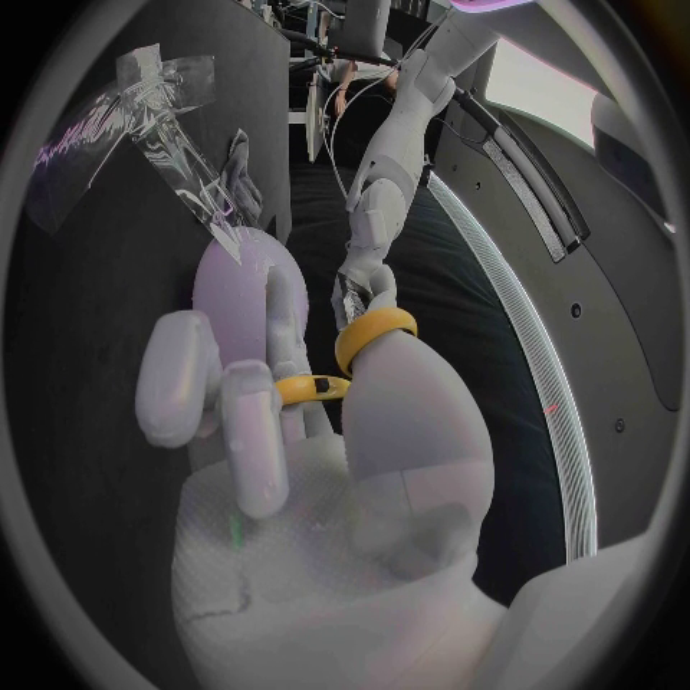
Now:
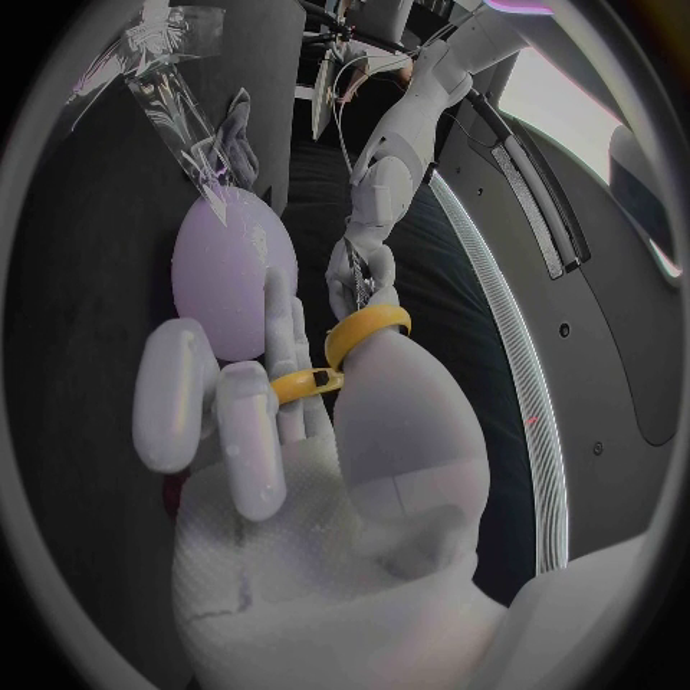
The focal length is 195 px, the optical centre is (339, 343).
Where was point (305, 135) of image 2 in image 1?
[302, 158]
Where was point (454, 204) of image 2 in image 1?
[454, 202]
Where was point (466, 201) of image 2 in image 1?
[465, 198]
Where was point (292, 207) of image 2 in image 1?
[296, 231]
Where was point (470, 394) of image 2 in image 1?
[487, 390]
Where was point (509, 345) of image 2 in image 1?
[522, 335]
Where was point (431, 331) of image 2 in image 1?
[440, 331]
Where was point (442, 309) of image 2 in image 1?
[451, 309]
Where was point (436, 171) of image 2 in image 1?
[433, 172]
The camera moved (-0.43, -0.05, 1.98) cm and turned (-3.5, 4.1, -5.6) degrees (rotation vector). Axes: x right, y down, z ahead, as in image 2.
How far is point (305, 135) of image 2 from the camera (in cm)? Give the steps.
Match in image 1: (302, 158)
Lens distortion: too large to triangulate
Depth ≈ 196.6 cm
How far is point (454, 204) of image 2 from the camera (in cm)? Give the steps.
Match in image 1: (454, 202)
Lens distortion: too large to triangulate
Depth ≈ 179.8 cm
